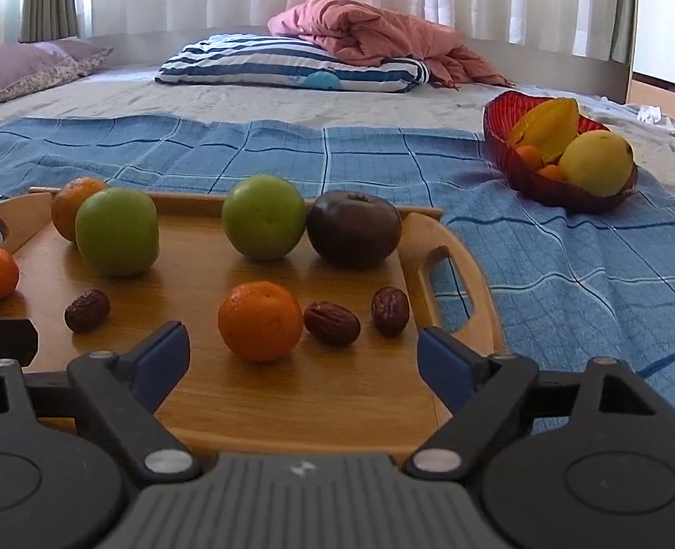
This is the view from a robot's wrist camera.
Query: what depth is pixel (75, 290) at
a) 10.4 in b) 20.2 in c) 77.2 in d) 39.5 in
Result: a
Query: Given 110 in, is pixel (476, 58) nearer the camera than that?
a) No b) Yes
Result: b
Query: Does pixel (529, 117) lie beyond 10 in of the camera?
a) Yes b) No
Result: a
